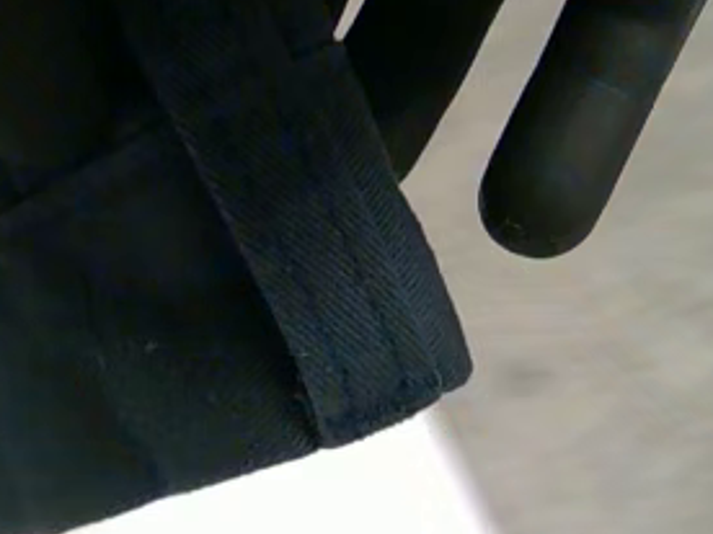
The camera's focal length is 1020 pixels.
The range from the camera to the point at <662, 483> is 65.1 cm.
Measured in 3D, the distance from the point at <600, 352> to the point at <670, 143> is 13.6 cm.
From where the picture was taken, the point at <484, 460> is about 70.1 cm away.
The point at <670, 143> appears at a camera distance of 64.2 cm.
From the viewpoint of this photo, the point at <670, 349> is 64.6 cm away.
The distance from the camera to the point at <104, 530> is 40.0 cm.
